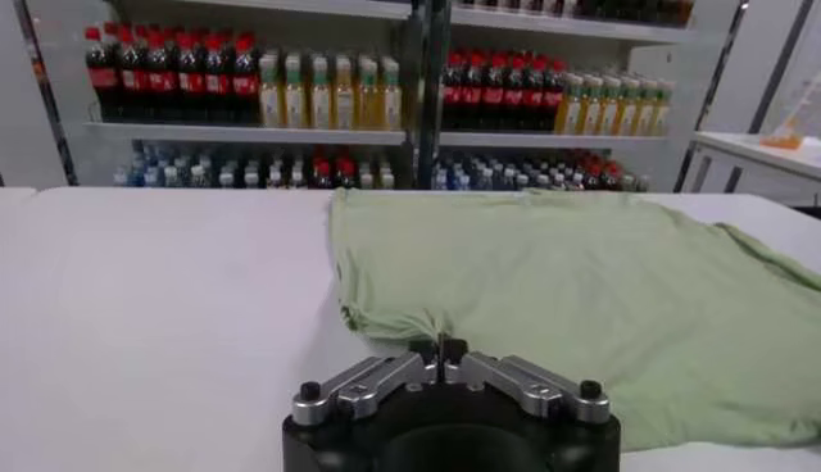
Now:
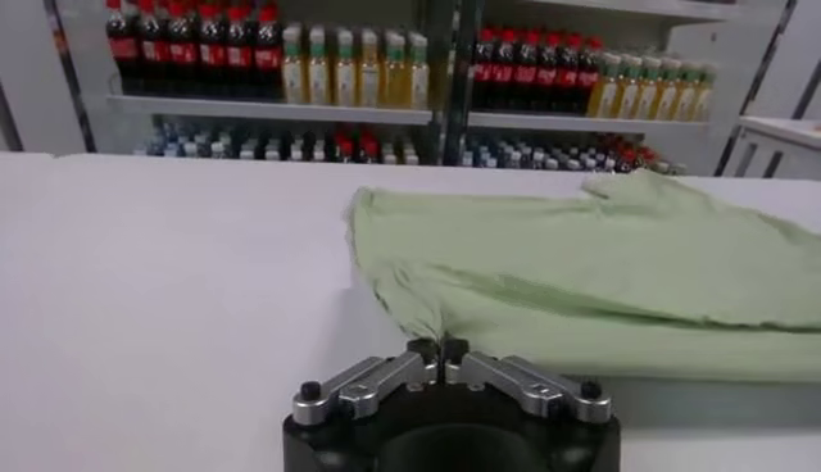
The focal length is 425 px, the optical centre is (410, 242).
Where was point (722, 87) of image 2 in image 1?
[678, 104]
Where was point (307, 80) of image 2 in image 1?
[284, 104]
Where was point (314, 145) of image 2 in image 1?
[293, 166]
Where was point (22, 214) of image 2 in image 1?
[9, 245]
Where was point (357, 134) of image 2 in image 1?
[334, 155]
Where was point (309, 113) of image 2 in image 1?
[287, 136]
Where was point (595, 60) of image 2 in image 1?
[559, 81]
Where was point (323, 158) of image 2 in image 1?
[302, 178]
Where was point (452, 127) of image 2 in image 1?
[425, 147]
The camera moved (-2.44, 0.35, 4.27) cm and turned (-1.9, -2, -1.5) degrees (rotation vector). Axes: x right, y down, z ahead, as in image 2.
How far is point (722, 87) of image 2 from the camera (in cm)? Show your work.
In image 1: (678, 104)
Lens distortion: small
Corrected for the turn = (678, 104) rotated by (1.9, 2, 1.5) degrees = (706, 92)
Shift in x = 706 - 722 = -16 px
Pixels from centre = 706 - 410 = 296 px
Depth = (focal length * move right - pixels from centre * move ahead) / shift = (425 * (-2.44) - 296 * 4.27) / (-16) = (-1037 - 1263.92) / (-16) = -2300.92 / (-16) = 143.8 cm
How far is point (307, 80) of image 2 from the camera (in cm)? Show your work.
In image 1: (284, 104)
Lens distortion: small
Corrected for the turn = (284, 104) rotated by (1.9, 2, 1.5) degrees = (302, 87)
Shift in y = 87 - 80 = 7 px, too small to triangulate
Depth: about 120.3 cm
